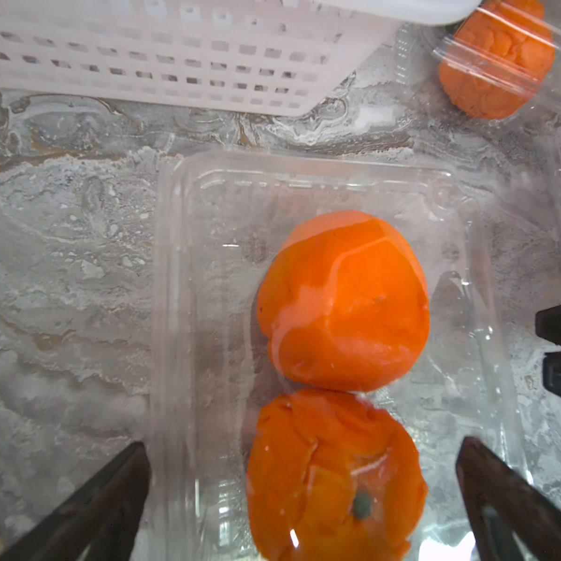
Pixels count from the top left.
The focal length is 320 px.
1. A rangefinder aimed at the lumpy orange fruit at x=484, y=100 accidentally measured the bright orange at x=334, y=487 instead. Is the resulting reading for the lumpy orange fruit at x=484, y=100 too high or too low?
Too low
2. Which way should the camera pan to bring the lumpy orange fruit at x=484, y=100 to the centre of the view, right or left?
Right
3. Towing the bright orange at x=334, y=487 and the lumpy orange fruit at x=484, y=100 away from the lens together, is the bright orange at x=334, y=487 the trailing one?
Yes
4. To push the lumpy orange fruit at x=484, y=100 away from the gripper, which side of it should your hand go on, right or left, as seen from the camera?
Left
